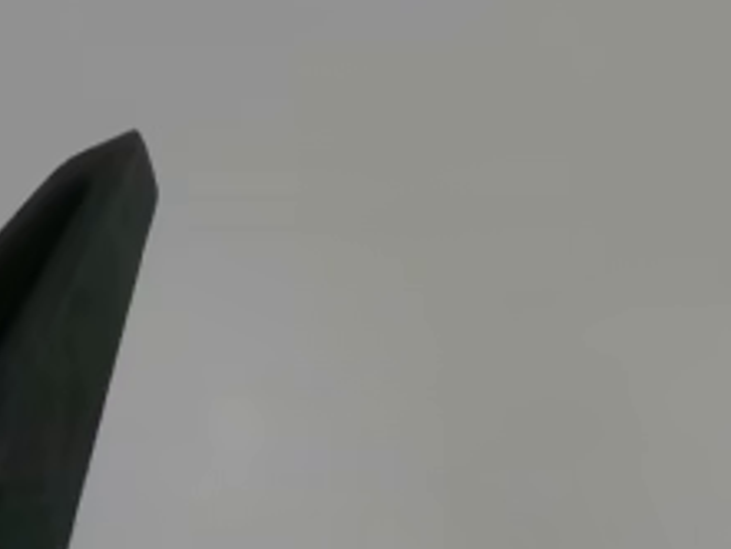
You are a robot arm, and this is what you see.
What's the camera-distance offset of the spot at (239, 84) beyond the spot at (246, 481)? Use millimeters.

Roughly 112 millimeters farther from the camera.

How far is the spot at (583, 494) from me, looking through this camera? Use millimeters.

That's 256 millimeters.

Looking at this photo, what's the depth of the spot at (150, 110)? Use millimeters.

I'd estimate 373 millimeters.

Tell me the distance from the viewpoint to the spot at (345, 474). Use millimeters.

Somewhere near 267 millimeters.

Tell me the distance from the viewpoint to the spot at (431, 253). Use millimeters.

About 316 millimeters.

What's the z-distance of the spot at (633, 286) from the camera? Use millimeters.

Estimated at 299 millimeters.

